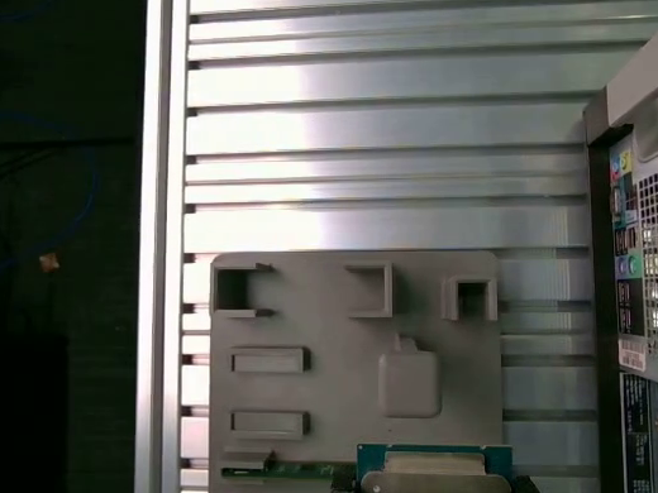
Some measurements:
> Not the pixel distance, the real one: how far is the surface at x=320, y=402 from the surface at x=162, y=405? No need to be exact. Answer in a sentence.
They're about 13 centimeters apart.
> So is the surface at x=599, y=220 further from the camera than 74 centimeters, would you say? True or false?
false
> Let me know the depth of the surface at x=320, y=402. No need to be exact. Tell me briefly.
Depth: 37 centimeters.
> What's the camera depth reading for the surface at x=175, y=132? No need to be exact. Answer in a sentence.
Its depth is about 41 centimeters.
